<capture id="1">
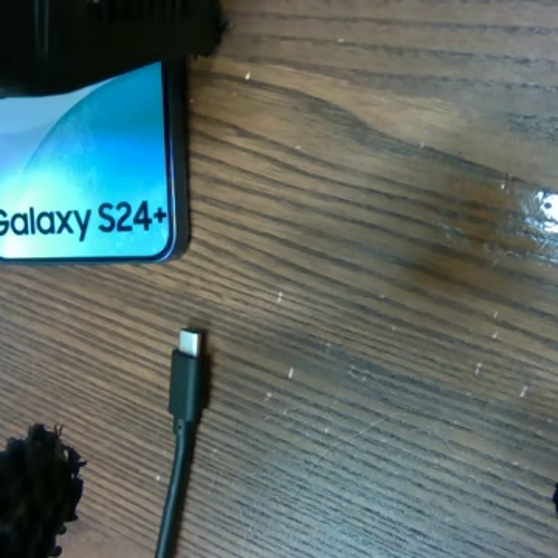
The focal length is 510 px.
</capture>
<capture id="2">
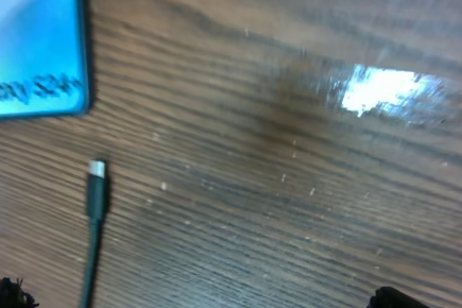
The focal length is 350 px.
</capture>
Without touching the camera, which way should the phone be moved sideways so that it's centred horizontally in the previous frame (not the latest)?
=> Right
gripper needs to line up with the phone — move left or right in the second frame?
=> Left
